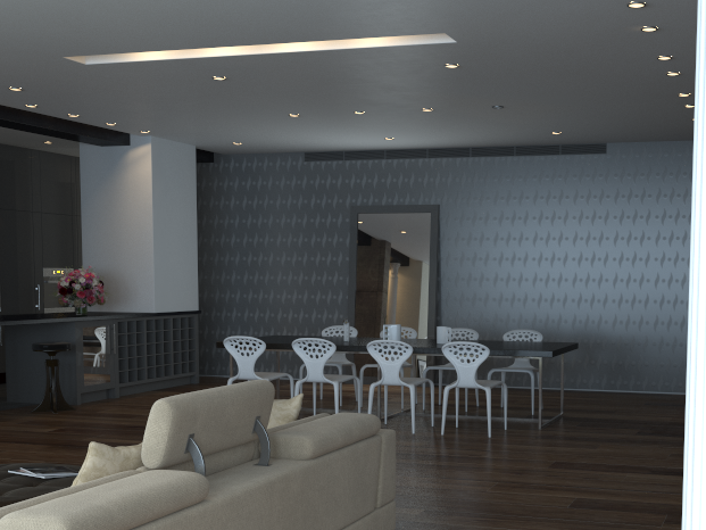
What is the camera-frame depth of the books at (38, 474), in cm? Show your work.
Edge pixels: (7, 470), (75, 476)
True size across the line of sight: about 34.9 cm
Size in the image = sqrt((75 - 7)^2 + (476 - 470)^2) = 68 px
Focal length: about 1010 px
Depth = focal length * true size / size in the image = 1010 * 34.9 / 68 = 518.4 cm
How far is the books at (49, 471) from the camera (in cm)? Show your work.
Edge pixels: (13, 472), (76, 474)
True size across the line of sight: about 32.7 cm
Size in the image = sqrt((76 - 13)^2 + (474 - 472)^2) = 63 px
Depth = focal length * true size / size in the image = 1010 * 32.7 / 63 = 524.2 cm
